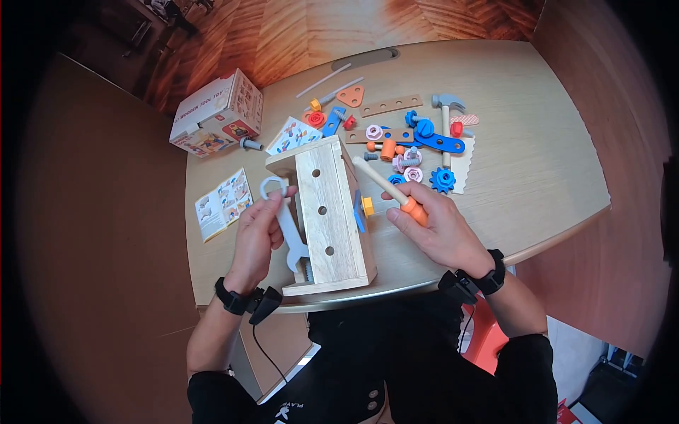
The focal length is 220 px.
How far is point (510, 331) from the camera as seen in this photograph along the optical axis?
0.236m

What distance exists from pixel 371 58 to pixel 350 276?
50.3 centimetres

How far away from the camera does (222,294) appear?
0.824ft

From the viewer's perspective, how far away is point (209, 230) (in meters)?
0.466

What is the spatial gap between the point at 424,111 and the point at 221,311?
0.512 metres

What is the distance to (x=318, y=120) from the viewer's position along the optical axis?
1.415ft

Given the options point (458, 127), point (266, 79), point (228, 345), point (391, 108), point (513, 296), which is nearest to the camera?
point (513, 296)

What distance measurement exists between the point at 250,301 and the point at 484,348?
0.770 m

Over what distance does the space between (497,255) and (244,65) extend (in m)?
0.627

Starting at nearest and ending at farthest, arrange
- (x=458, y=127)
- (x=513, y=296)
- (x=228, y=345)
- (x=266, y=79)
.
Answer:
(x=513, y=296) → (x=228, y=345) → (x=458, y=127) → (x=266, y=79)

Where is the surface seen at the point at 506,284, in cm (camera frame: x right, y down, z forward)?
(21.0, 9.4, 21.5)

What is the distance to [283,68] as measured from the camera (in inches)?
17.84

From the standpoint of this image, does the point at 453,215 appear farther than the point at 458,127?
No

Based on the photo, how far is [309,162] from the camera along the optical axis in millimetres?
296

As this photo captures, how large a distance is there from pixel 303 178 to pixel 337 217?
0.249ft

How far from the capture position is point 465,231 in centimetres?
23.0

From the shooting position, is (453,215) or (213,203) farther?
(213,203)

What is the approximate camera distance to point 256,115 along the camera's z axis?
1.511 feet

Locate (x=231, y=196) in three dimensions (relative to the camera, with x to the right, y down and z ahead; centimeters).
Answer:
(-27.5, -3.8, 46.8)

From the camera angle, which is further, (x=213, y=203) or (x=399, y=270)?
(x=213, y=203)

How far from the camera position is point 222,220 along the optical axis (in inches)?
18.19

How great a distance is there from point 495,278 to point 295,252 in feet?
0.887

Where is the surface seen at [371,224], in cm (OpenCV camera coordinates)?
(4.5, 2.1, 38.7)
